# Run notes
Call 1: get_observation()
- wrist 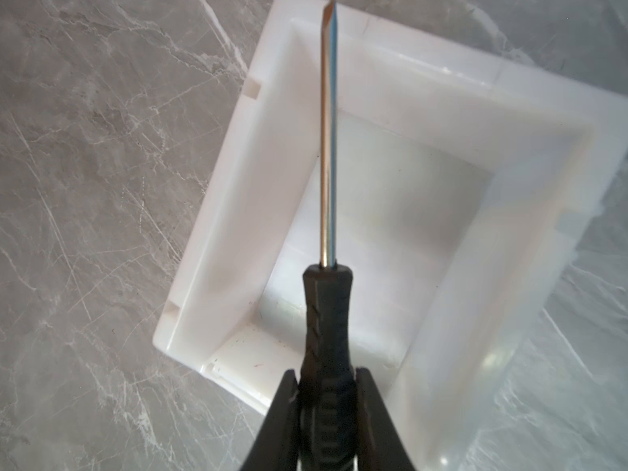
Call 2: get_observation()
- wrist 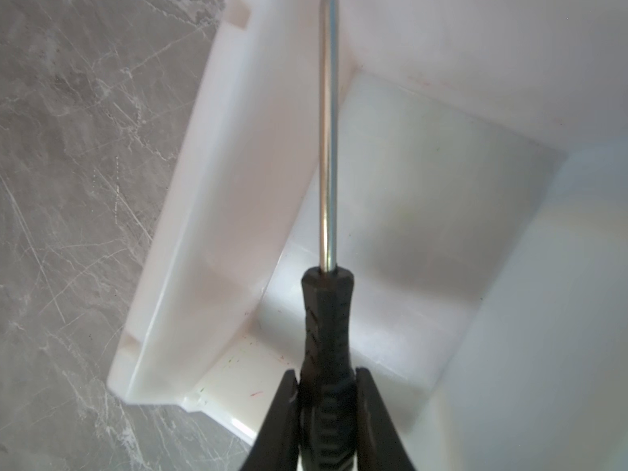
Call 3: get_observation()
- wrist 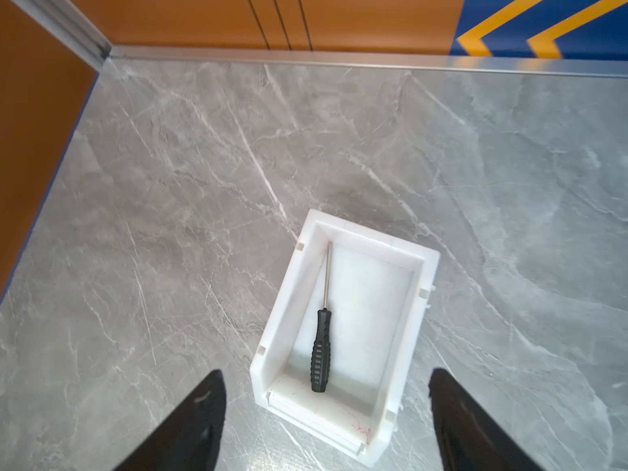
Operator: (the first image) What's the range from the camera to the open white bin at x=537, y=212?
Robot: 8.1 cm.
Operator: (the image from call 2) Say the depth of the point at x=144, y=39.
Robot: Maybe 16.6 cm.
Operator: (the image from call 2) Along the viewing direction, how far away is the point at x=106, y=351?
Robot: 20.1 cm or so.
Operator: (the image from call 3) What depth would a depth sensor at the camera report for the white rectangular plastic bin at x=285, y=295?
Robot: 24.3 cm from the camera.
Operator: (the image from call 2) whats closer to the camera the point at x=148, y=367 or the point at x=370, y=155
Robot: The point at x=148, y=367 is closer.
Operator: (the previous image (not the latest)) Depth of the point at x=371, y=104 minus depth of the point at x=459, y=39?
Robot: Looks like 5.4 cm.
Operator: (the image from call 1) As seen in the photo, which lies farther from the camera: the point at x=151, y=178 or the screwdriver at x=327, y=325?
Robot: I think the point at x=151, y=178.
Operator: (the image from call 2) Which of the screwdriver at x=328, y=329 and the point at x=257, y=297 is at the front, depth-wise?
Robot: The screwdriver at x=328, y=329 is in front.
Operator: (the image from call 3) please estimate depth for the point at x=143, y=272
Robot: Somewhere near 37.3 cm.
